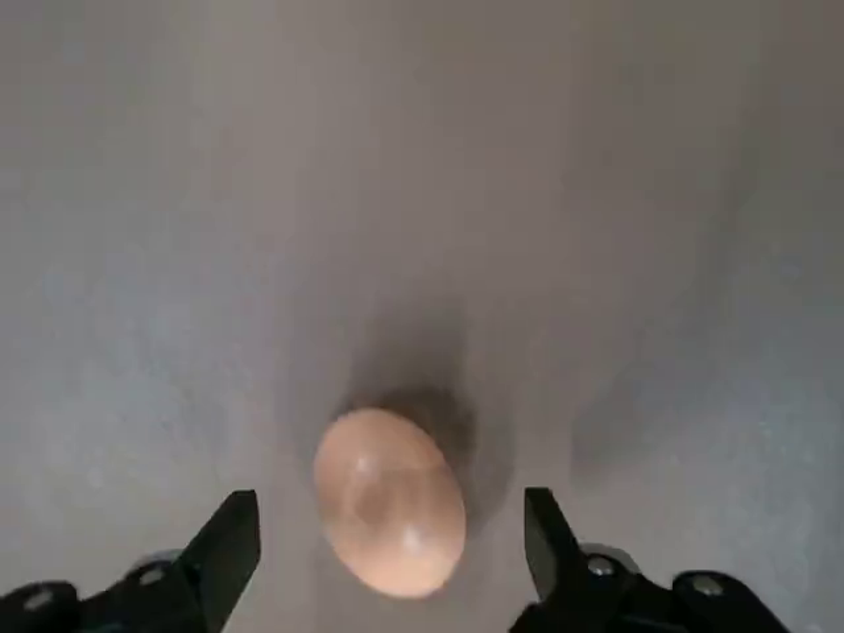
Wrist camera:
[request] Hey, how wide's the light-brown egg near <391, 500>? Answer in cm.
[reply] 4.5 cm
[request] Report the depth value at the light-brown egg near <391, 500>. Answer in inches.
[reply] 5.9 in
